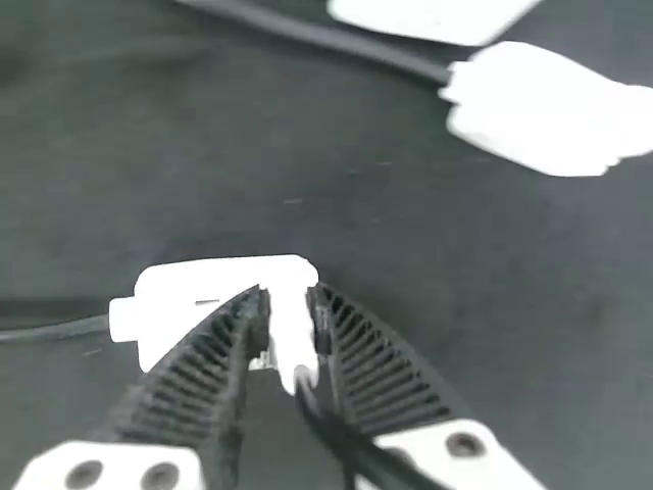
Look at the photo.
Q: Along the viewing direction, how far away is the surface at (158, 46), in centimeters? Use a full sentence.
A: The surface at (158, 46) lies at roughly 12.4cm from the camera.
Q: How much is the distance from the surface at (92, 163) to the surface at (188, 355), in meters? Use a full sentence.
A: Between the surface at (92, 163) and the surface at (188, 355), the distance is 0.061m.
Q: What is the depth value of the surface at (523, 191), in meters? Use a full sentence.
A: In camera coordinates, the surface at (523, 191) has a depth of 0.163m.
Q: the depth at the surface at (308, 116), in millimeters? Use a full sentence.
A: The surface at (308, 116) appears at a camera distance of 139mm.
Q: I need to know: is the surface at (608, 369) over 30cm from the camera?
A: nope
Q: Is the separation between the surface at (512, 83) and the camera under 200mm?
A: yep
